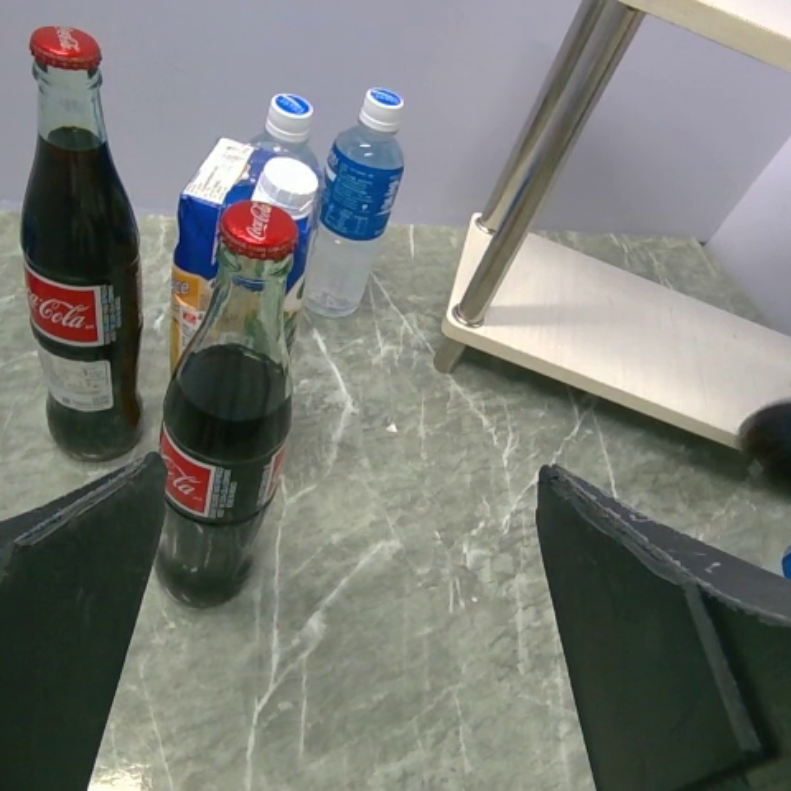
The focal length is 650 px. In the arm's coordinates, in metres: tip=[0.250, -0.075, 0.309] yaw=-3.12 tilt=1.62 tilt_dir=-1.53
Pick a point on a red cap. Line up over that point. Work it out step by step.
Red cap: at (65, 48)
Going straight down, the gripper lands at: (222, 773)
Error right in the image ≈ -0.130 m
Error up in the image ≈ 0.201 m
Image right, in the arm's axes = (cos(yaw), sin(yaw)) = (cos(-3.12), sin(-3.12)) = (-1.000, -0.022)
Image up, in the arm's axes = (-sin(yaw), cos(yaw)) = (0.022, -1.000)
Move = error right × image right + error up × image up = -0.130 × (-1.000, -0.022) + 0.201 × (0.022, -1.000) = (0.134, -0.198) m
New position = tip + move = (0.250, -0.075) + (0.134, -0.198) = (0.384, -0.273) m
Distance to move = √(0.134² + (-0.198)²) = 0.239 m
Lined up to begin with (within 0.02 m)? 0.239 ≥ 0.02, so no
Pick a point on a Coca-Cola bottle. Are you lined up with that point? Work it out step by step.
Coca-Cola bottle: at (78, 221)
Going straight down, the gripper lands at: (222, 773)
Error right in the image ≈ -0.126 m
Error up in the image ≈ 0.192 m
Image right, in the arm's axes = (cos(yaw), sin(yaw)) = (cos(-3.12), sin(-3.12)) = (-1.000, -0.022)
Image up, in the arm's axes = (-sin(yaw), cos(yaw)) = (0.022, -1.000)
Move = error right × image right + error up × image up = -0.126 × (-1.000, -0.022) + 0.192 × (0.022, -1.000) = (0.130, -0.189) m
New position = tip + move = (0.250, -0.075) + (0.130, -0.189) = (0.380, -0.264) m
Distance to move = √(0.130² + (-0.189)²) = 0.229 m
Lined up (within 0.02 m)? 0.229 ≥ 0.02, so no
